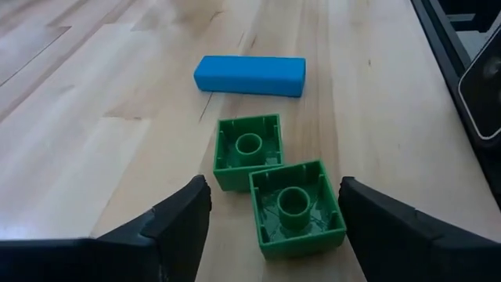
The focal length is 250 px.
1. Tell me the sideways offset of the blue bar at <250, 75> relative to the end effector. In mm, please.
Looks like 12 mm left.
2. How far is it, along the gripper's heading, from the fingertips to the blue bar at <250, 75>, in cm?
Around 7.4 cm to go.
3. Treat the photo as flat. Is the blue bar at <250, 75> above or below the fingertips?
The blue bar at <250, 75> appears above the fingertips in the photo.
